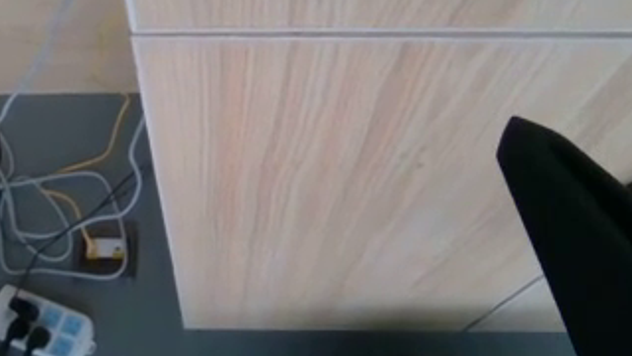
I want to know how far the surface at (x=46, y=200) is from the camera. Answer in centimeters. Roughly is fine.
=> 105 centimeters.
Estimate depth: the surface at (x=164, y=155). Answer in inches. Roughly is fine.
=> 20 inches.
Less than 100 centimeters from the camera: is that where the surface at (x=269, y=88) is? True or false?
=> True.
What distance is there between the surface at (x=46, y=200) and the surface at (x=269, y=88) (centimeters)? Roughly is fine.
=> 76 centimeters.
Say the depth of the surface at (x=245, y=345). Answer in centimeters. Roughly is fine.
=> 103 centimeters.
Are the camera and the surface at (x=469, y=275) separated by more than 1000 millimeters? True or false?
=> False.
